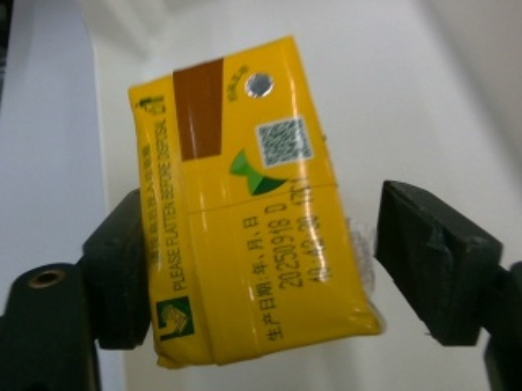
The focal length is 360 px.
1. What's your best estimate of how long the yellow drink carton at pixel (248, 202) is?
Maybe 6.2 cm.
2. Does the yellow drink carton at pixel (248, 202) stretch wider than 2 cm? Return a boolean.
True
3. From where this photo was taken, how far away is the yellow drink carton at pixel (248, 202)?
Depth: 6.8 cm.
